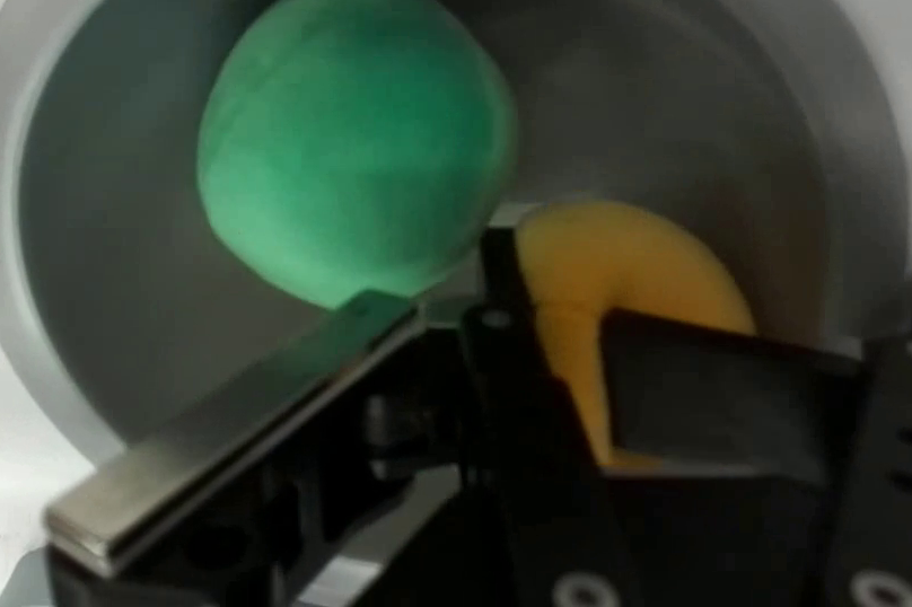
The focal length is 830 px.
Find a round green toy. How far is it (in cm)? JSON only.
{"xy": [359, 123], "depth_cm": 12.1}
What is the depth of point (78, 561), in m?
0.080
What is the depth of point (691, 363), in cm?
11.7
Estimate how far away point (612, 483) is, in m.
0.092
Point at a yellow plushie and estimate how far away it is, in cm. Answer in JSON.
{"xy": [610, 258], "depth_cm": 13.0}
